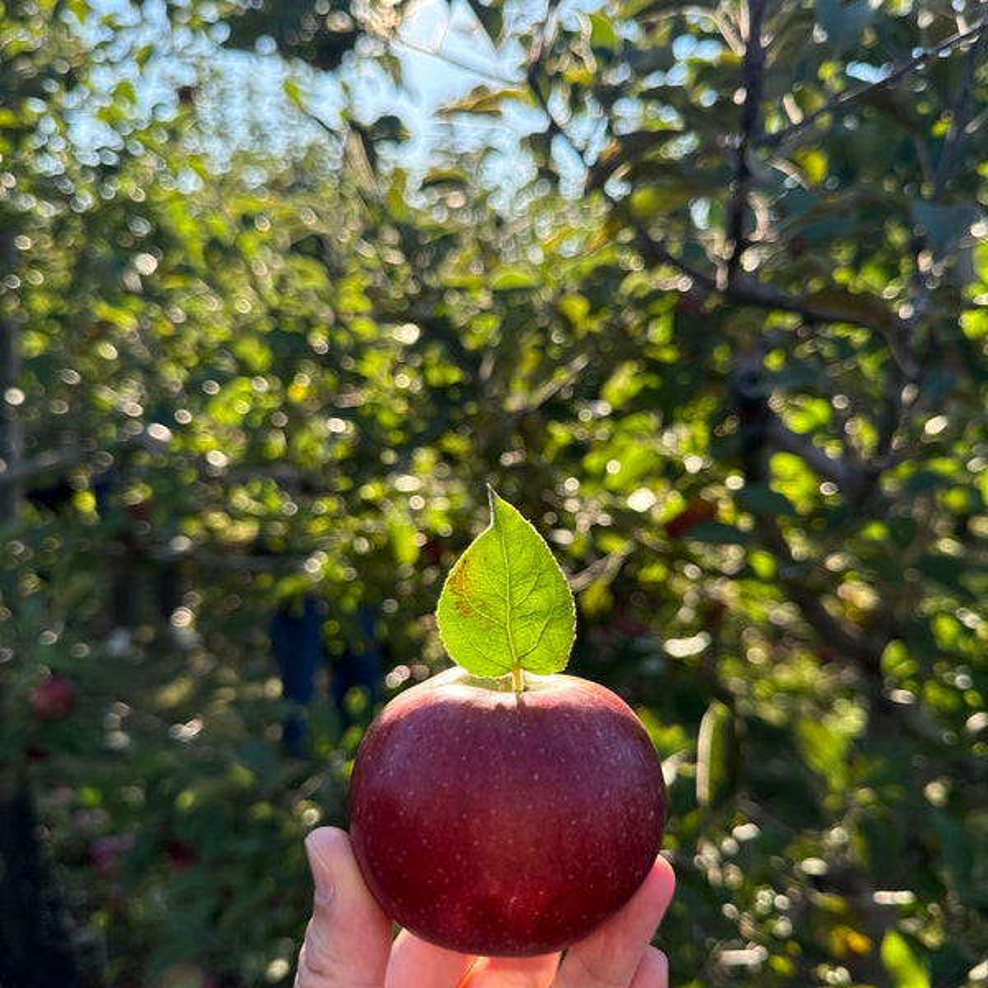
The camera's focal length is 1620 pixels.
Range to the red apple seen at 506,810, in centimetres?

39cm

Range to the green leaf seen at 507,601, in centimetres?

37cm

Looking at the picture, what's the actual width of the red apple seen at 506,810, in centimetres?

8cm

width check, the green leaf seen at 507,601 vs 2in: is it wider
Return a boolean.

False

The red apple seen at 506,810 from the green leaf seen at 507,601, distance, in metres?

0.05m

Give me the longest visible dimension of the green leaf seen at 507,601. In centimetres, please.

5cm

